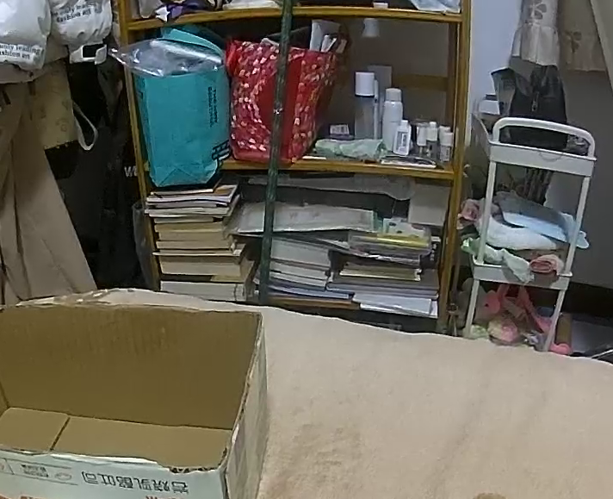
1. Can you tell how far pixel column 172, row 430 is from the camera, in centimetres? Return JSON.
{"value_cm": 39.3}
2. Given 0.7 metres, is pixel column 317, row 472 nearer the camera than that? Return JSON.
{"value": true}
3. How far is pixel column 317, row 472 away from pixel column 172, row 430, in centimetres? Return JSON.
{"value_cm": 12.1}
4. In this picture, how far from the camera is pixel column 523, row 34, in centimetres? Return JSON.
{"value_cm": 107.5}
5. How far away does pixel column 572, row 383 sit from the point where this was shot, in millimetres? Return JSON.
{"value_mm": 462}
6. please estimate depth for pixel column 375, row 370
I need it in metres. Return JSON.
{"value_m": 0.481}
